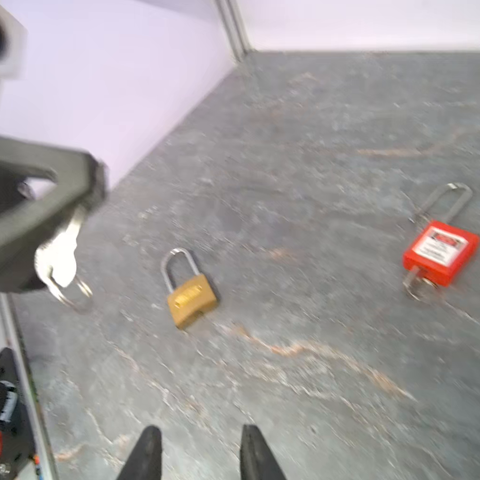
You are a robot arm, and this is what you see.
- If you guide a person facing the camera toward the red padlock located at (445, 245) by clock directions, with 12 straight ahead, is it closer to 3 o'clock or 9 o'clock?
- 9 o'clock
- In the picture, is moving to the red padlock located at (445, 245) from the centre a move towards or away from the right edge?
- towards
